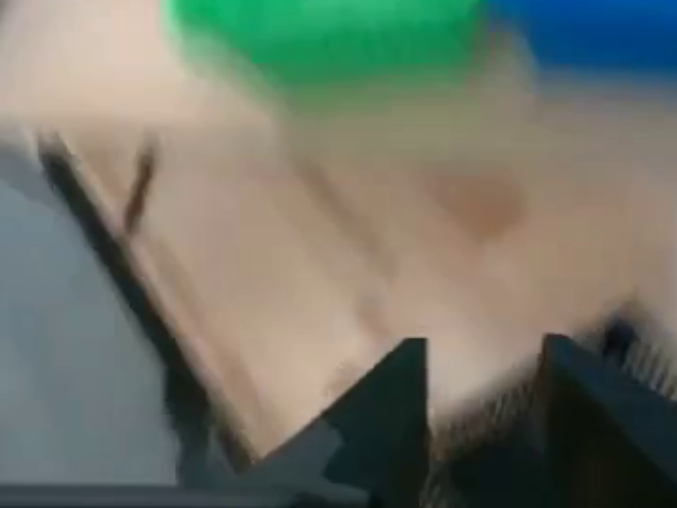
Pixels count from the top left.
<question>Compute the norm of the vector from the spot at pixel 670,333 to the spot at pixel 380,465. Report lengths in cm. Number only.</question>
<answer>36.1</answer>
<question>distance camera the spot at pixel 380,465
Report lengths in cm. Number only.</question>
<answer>6.3</answer>
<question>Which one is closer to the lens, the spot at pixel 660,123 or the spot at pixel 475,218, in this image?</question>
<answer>spot at pixel 660,123</answer>
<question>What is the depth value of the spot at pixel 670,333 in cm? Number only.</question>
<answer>36.1</answer>
